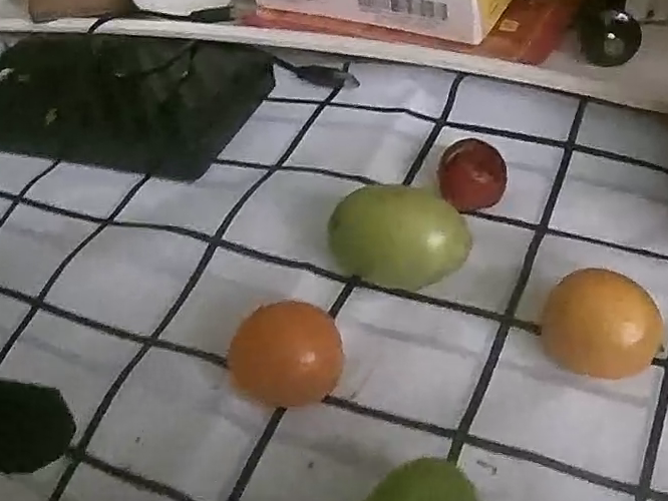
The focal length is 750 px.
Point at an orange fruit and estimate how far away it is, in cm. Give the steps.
Location: (599, 322)
Endpoints: (545, 306), (661, 344)
Span in the image = √((661 - 545)² + (344 - 306)²) = 122 px
Actual span ≈ 3.1 cm
Depth = focal length × actual span / span in the image = 750 × 3.1 / 122 = 19.1 cm
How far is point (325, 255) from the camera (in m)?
0.222
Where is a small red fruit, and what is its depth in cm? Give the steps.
Location: (470, 172)
Endpoints: (472, 138), (472, 210)
Span in the image = 210 - 138 = 72 px
Actual span ≈ 2.2 cm
Depth = focal length × actual span / span in the image = 750 × 2.2 / 72 = 22.9 cm
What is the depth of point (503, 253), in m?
0.220
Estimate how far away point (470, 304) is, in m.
0.209
